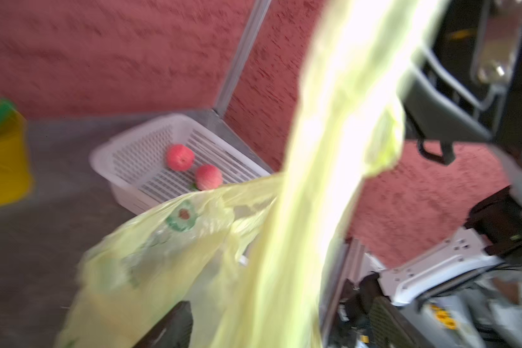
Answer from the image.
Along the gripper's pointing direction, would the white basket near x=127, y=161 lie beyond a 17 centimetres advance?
Yes
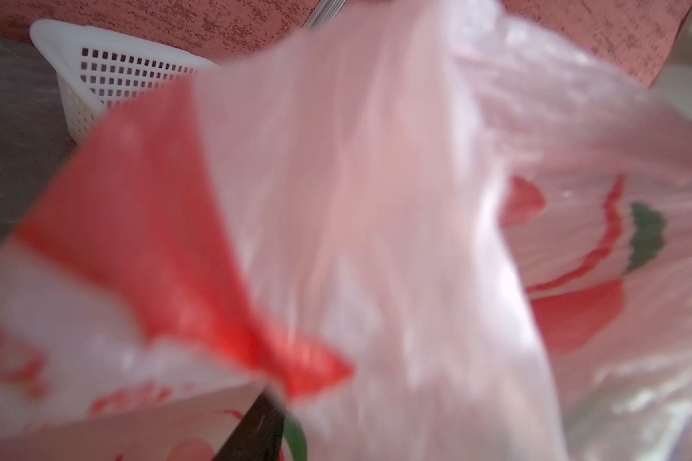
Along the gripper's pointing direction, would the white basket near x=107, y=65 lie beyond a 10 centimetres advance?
Yes
